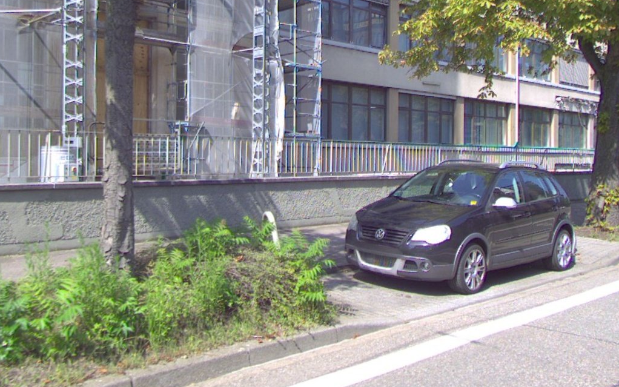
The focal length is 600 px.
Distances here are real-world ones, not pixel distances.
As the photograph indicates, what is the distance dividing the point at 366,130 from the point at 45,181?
69.3 ft

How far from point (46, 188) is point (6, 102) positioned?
4823mm

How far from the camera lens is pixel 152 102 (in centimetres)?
1595

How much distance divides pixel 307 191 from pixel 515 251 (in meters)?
4.79

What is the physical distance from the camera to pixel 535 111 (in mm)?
39142

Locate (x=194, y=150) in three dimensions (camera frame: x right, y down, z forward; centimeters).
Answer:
(-328, -118, 1689)

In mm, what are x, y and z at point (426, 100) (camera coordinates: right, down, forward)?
(5871, -4586, 30979)

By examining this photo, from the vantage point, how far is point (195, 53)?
663 inches

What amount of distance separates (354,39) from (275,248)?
19.1 meters

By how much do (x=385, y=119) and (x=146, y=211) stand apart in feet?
68.1

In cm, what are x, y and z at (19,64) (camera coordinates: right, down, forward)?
(-608, -259, 1196)

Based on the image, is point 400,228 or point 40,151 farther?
point 40,151

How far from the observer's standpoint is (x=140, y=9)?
16.4ft

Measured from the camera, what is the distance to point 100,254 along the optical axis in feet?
26.7

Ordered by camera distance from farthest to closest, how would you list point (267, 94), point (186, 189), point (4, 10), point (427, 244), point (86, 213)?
point (267, 94), point (4, 10), point (186, 189), point (86, 213), point (427, 244)

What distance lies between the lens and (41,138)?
27.2 ft

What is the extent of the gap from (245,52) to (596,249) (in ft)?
34.7

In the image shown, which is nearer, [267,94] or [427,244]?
[427,244]

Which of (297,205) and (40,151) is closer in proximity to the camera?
(40,151)

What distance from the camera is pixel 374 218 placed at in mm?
7606

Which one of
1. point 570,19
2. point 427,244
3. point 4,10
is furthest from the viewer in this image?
point 4,10

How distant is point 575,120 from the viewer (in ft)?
142

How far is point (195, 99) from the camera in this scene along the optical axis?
15.3 metres
